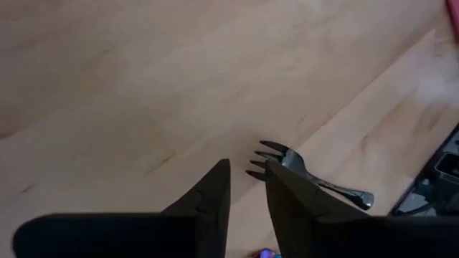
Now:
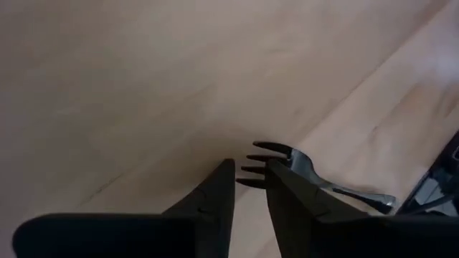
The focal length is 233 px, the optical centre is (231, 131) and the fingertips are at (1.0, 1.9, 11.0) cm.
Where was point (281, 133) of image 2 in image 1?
[287, 137]
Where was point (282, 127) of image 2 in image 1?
[287, 131]
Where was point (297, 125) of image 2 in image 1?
[299, 131]
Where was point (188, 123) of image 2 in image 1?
[221, 121]
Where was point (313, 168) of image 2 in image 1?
[304, 166]
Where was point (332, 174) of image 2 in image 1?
[325, 175]
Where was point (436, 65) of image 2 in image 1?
[418, 86]
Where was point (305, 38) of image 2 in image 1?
[310, 60]
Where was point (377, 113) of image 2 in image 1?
[366, 125]
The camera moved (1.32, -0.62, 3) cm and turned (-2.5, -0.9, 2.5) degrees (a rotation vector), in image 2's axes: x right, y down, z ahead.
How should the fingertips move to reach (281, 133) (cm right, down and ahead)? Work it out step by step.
Match in image 1: (287, 137)
Lens distortion: small
Corrected for the turn = (287, 137) rotated by (2.5, 0.9, -2.5) degrees = (291, 124)
Disparity in x = 291 - 281 = 10 px
Pixels from centre = 291 - 231 = 60 px
Depth = (focal length * move right - pixels from centre * move ahead) / disparity = (233 * 1.32 - 60 * 3) / 10 = (307.56 - 180) / 10 = 127.56 / 10 = 12.8 cm
Right of the camera = (x - centre x) * depth / focal length = (281 - 231) * 12.8 / 233 = 2.7 cm
Down from the camera = (y - centre y) * depth / focal length = (133 - 131) * 12.8 / 233 = 0.1 cm
Offset = (right, down, depth) - fingertips = (2.7, 0.1, 12.8) - (1.0, 1.9, 11.0) = (1.7, -1.8, 1.8) cm
Between the fingers? no
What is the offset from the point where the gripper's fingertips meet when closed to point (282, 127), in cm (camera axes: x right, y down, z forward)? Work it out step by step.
Match in image 1: (287, 131)
Lens distortion: small
Corrected for the turn = (287, 131) rotated by (2.5, 0.9, -2.5) degrees = (291, 118)
Disparity in x = 291 - 282 = 9 px, too small to triangulate
Estimated depth ~ 12.6 cm
Right of the camera = (x - centre x) * depth / focal length = (282 - 231) * 12.6 / 233 = 2.8 cm
Down from the camera = (y - centre y) * depth / focal length = (127 - 131) * 12.6 / 233 = -0.2 cm
Offset = (right, down, depth) - fingertips = (2.8, -0.2, 12.6) - (1.0, 1.9, 11.0) = (1.8, -2.1, 1.6) cm
Between the fingers? no
